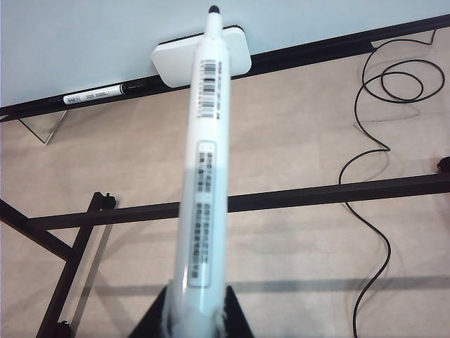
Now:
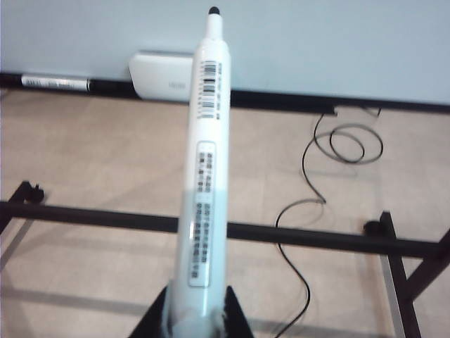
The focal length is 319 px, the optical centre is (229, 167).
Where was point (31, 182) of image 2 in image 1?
[102, 191]
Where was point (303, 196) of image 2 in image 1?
[363, 149]
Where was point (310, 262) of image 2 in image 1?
[383, 214]
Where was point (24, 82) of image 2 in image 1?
[66, 102]
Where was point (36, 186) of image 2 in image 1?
[107, 194]
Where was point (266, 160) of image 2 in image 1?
[315, 120]
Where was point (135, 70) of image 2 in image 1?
[158, 63]
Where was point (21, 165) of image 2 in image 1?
[91, 178]
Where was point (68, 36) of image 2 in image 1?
[92, 47]
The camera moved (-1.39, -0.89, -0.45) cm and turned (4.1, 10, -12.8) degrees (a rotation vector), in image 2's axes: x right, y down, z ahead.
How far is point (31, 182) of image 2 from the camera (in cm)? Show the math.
Same point in image 1: (102, 191)
Lens distortion: small
Without the rotation = (102, 191) rotated by (-4.1, -10, 12.8) degrees = (26, 179)
Shift in x = 26 − 31 = -5 px, too small to triangulate
Depth by eye ≈ 126.3 cm
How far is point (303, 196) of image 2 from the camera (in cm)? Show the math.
Same point in image 1: (363, 149)
Lens distortion: small
Without the rotation = (363, 149) rotated by (-4.1, -10, 12.8) degrees = (300, 195)
Shift in x = 300 − 303 = -3 px, too small to triangulate
Depth by eye ≈ 118.5 cm
